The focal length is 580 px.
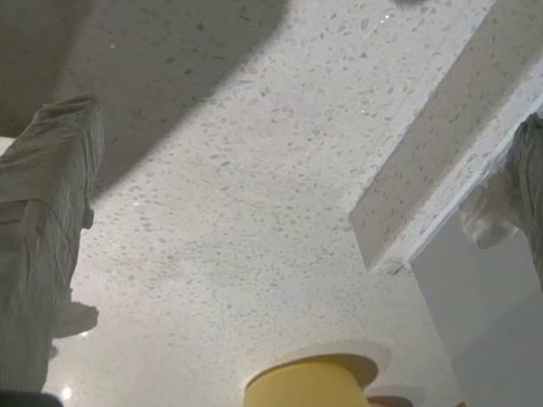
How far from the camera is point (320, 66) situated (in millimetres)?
255

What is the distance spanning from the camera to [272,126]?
0.278 metres

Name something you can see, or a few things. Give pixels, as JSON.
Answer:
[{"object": "speckled counter", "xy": [215, 196]}]

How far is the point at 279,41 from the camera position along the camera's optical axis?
241 millimetres

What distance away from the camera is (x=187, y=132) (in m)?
0.272

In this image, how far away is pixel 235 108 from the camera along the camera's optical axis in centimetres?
26.5

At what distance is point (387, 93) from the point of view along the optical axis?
274mm

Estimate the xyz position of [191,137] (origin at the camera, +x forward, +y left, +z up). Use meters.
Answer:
(0.274, 0.039, 0.032)

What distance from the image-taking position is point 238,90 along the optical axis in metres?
0.258

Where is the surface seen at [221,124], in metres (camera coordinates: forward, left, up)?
(0.271, 0.024, 0.038)

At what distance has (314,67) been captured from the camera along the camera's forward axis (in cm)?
25.4

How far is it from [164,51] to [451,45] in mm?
128

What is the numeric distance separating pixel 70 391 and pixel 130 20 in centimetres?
33.9

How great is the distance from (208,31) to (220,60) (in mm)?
15
